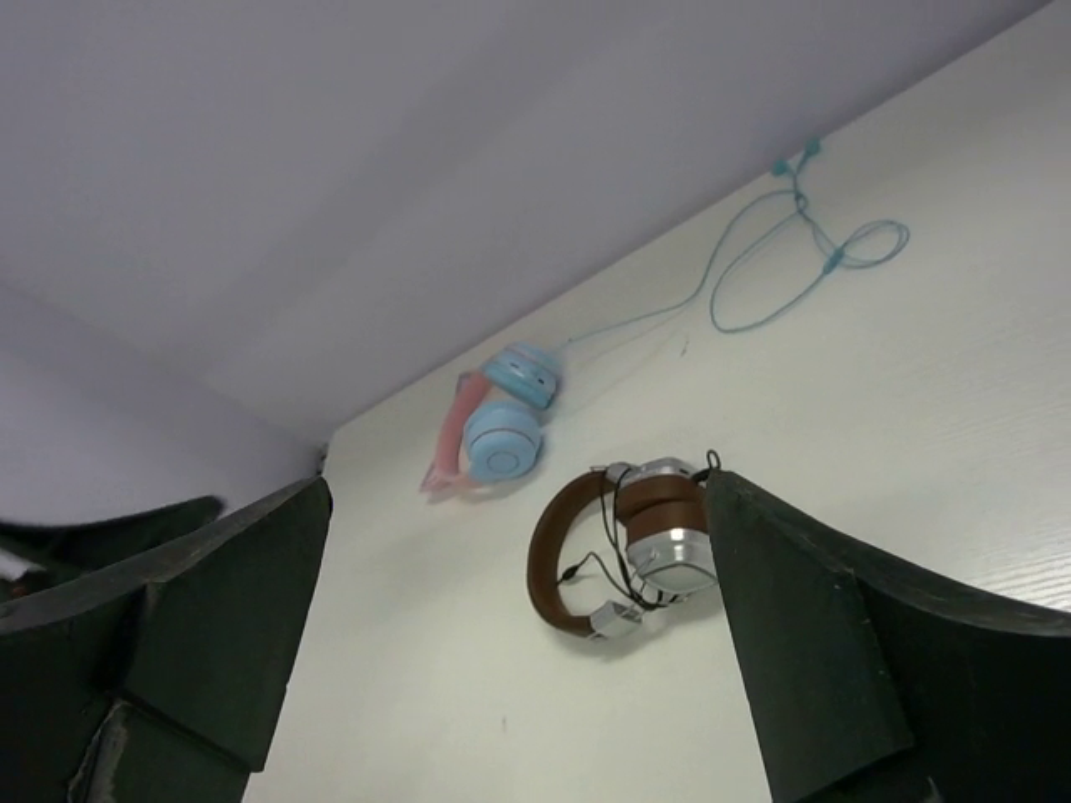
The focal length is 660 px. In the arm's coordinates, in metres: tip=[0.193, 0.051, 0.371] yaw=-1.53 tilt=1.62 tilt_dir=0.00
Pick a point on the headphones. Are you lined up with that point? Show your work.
Headphones: at (670, 544)
Spot straight below the gripper: (973, 792)
Error right in the picture ≈ -0.110 m
Error up in the picture ≈ 0.162 m
Picture right, in the arm's axes = (cos(yaw), sin(yaw)) = (cos(-1.53), sin(-1.53)) = (0.041, -0.999)
Picture up, in the arm's axes = (-sin(yaw), cos(yaw)) = (0.999, 0.041)
Move = error right × picture right + error up × picture up = -0.110 × (0.041, -0.999) + 0.162 × (0.999, 0.041) = (0.157, 0.117) m
Target = tip + move = (0.193, 0.051) + (0.157, 0.117) = (0.350, 0.168) m
Length of the move = √(0.157² + 0.117²) = 0.196 m
Lined up (within 0.02 m)? 0.196 ≥ 0.02, so no
